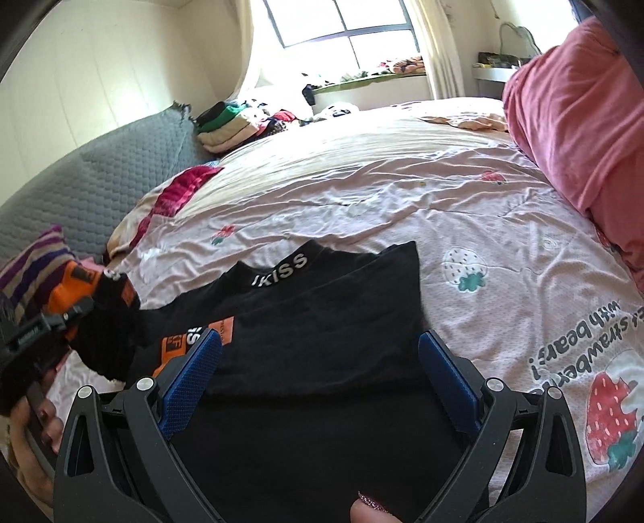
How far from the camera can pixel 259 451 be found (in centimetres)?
16.7

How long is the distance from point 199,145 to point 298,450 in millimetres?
2028

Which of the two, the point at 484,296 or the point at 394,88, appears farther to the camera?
the point at 394,88

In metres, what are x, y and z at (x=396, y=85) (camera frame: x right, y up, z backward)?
(0.827, 1.934, -2.068)

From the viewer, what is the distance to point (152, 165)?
115.2 cm

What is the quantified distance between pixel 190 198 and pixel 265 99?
1485 mm

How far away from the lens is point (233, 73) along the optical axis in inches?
79.24

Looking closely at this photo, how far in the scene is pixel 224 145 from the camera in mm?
1674

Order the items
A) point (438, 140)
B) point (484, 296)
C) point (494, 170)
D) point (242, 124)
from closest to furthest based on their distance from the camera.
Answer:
point (484, 296) → point (494, 170) → point (438, 140) → point (242, 124)

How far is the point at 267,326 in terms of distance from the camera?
289mm

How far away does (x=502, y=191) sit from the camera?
1.134 ft

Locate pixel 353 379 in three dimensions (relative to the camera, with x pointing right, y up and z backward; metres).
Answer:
(0.030, -0.102, -0.201)

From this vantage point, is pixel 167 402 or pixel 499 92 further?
pixel 499 92

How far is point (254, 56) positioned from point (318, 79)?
851 millimetres

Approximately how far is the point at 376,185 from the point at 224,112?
5.512 ft

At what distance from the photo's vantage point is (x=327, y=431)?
171mm

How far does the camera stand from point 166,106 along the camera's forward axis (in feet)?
4.874

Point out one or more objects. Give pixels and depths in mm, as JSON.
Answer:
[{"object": "black garment", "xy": [322, 322], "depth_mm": 267}, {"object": "bed", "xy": [403, 193], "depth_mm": 426}]
